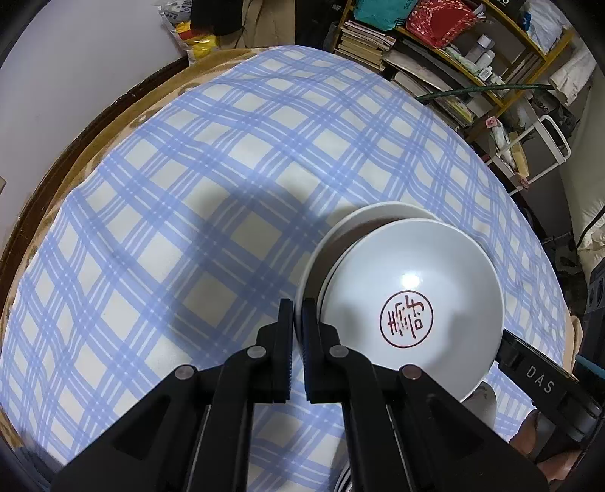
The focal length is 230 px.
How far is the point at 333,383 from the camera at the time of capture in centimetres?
6.7

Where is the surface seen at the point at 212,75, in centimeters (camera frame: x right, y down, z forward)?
(-12.0, -23.7, 24.4)

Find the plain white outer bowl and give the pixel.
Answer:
(340, 235)

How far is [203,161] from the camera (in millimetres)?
181

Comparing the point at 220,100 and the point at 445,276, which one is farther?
the point at 220,100

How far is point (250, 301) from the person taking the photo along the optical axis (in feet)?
0.51

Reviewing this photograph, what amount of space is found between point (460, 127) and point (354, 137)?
914mm

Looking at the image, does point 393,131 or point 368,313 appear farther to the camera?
point 393,131

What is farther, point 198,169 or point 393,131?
point 393,131

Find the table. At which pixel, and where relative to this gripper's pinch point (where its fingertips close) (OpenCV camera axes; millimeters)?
[212, 212], offset (-66, -60, 37)

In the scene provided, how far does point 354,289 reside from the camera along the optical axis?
14.1cm

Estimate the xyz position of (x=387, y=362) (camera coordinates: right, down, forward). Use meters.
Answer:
(0.062, 0.081, 0.141)

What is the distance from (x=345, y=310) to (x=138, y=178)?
0.20m

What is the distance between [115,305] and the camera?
0.433 feet

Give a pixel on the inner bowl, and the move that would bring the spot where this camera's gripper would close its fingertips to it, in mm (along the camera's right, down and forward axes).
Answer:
[416,303], offset (86, 7, 22)

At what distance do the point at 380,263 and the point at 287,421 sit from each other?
0.435ft

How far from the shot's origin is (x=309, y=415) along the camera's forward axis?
0.463ft

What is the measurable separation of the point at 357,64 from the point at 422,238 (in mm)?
341

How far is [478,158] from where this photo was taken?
0.935 feet

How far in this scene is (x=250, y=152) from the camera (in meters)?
0.19
